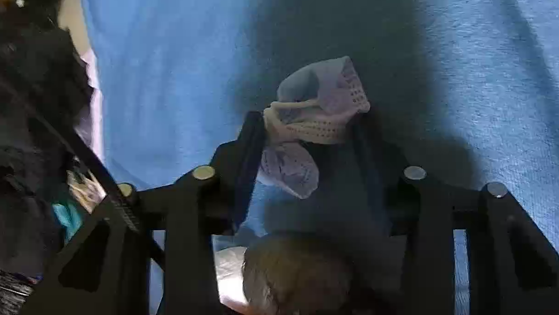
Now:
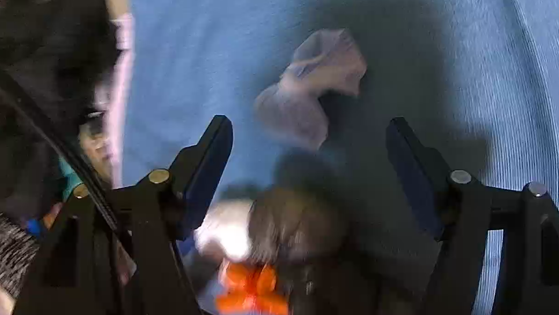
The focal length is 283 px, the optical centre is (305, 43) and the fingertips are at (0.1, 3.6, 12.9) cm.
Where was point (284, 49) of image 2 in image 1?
[247, 77]
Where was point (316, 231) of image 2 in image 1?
[318, 282]
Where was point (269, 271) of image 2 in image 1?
out of view
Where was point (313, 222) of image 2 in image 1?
[313, 276]
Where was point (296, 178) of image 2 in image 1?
[289, 230]
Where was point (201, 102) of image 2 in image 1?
[173, 142]
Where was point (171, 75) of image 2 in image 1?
[141, 114]
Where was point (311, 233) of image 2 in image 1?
[313, 284]
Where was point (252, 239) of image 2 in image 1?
[250, 298]
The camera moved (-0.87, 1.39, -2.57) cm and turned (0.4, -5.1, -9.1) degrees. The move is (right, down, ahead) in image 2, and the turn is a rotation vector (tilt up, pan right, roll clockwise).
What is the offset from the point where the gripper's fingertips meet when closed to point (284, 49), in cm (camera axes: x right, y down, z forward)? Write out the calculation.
Same point in image 1: (247, 77)
Lens distortion: small
Corrected for the turn = (247, 77) rotated by (-0.4, 5.1, 9.1) degrees = (268, 71)
Shift in y = 71 − 49 = 22 px
Pixels from centre = 71 − 43 = 28 px
Depth = (focal length × move down − pixels from centre × move ahead) ÷ shift = (283 × 1.39 − 28 × (-2.57)) ÷ 22 = (393.37 − (-71.96)) ÷ 22 = 465.33 ÷ 22 = 21.2 cm
Right of the camera = (x − centre x) × depth ÷ focal length = (284 − 305) × 21.2 ÷ 283 = -1.6 cm
Down from the camera = (y − centre y) × depth ÷ focal length = (49 − 43) × 21.2 ÷ 283 = 0.4 cm
Offset = (right, down, depth) − fingertips = (-1.6, 0.4, 21.2) − (0.1, 3.6, 12.9) = (-1.7, -3.2, 8.3) cm
Would closing now pinch that exact spot? no
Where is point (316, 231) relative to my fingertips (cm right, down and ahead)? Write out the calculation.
Same point in image 1: (318, 282)
Lens distortion: too large to triangulate
Estimated depth ≈ 11.1 cm
Right of the camera ≈ 0.5 cm
Down from the camera ≈ 8.7 cm
Offset = (right, down, depth) − fingertips = (0.5, 8.7, 11.1) − (0.1, 3.6, 12.9) = (0.4, 5.1, -1.8) cm
Would closing now pinch that exact spot? no
